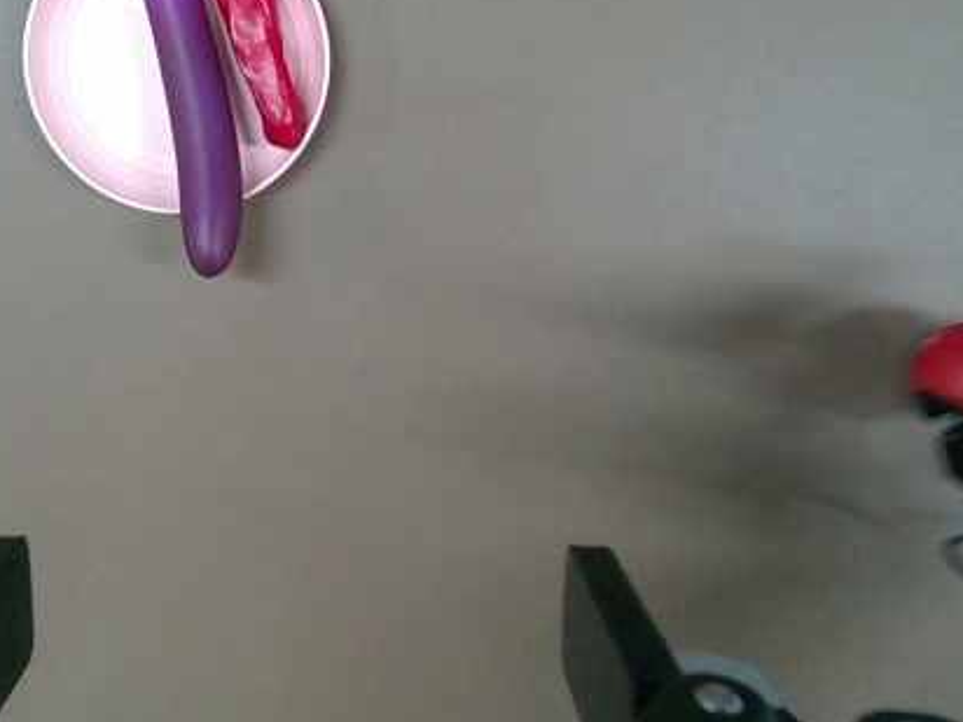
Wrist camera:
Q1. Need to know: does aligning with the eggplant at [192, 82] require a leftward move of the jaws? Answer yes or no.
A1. yes

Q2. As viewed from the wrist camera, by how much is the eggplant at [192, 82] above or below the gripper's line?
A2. up 133 millimetres

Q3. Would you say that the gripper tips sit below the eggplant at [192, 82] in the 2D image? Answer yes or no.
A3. yes

